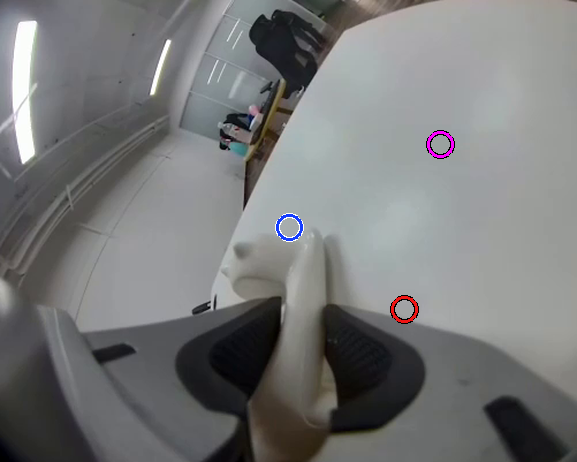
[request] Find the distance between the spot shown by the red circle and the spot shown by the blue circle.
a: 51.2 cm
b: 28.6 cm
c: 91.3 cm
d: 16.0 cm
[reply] d
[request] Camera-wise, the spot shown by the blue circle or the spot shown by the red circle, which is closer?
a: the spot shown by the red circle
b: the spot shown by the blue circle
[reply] a
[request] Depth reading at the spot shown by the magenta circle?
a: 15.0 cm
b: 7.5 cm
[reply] b
